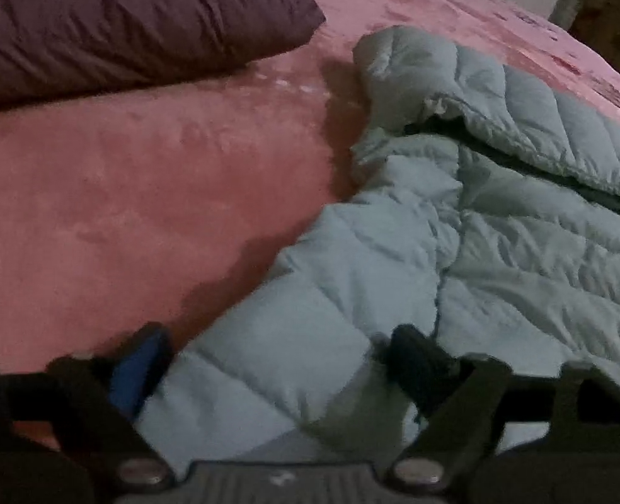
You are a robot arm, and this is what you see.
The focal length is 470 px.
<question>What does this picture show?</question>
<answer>A pale grey-green quilted garment lies on a pink, soft-looking cover, with a dark maroon padded item nearby and a robot gripper in the foreground.</answer>
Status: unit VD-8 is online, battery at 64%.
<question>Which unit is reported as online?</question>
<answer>The unit reported as online is VD-8.</answer>
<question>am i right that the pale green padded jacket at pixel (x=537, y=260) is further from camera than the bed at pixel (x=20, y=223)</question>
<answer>Yes.</answer>
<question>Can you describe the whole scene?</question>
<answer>A robot gripper with two dark fingers reaches in from the bottom of the view, over a pale grey-green quilted garment. The garment lies on a pink, plush-looking cover. A dark maroon padded item rests at the upper left.</answer>
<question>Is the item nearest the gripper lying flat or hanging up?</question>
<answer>Lying flat</answer>
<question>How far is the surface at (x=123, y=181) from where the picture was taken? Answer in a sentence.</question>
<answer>It's roughly 20.5 centimetres from the lens.</answer>
